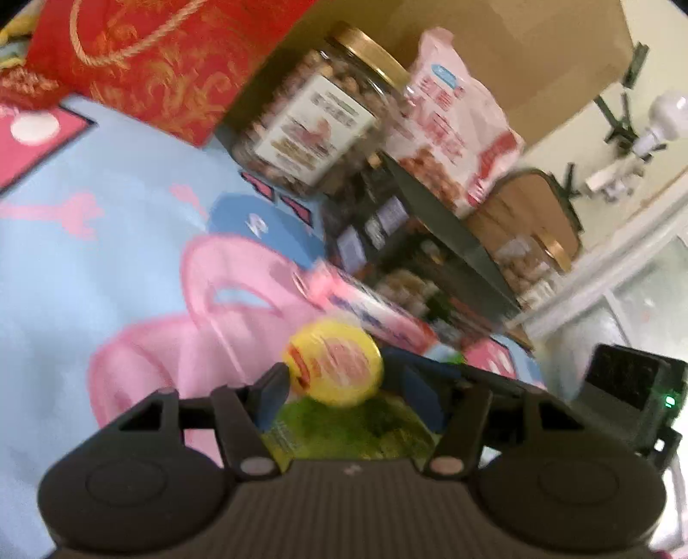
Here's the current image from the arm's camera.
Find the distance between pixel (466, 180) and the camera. About 13.8 in
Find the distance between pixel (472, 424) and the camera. About 2.8 in
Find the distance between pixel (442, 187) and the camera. About 13.4 in
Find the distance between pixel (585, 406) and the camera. About 7.3 in
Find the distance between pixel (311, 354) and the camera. About 5.2 in
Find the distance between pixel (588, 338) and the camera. About 23.8 in
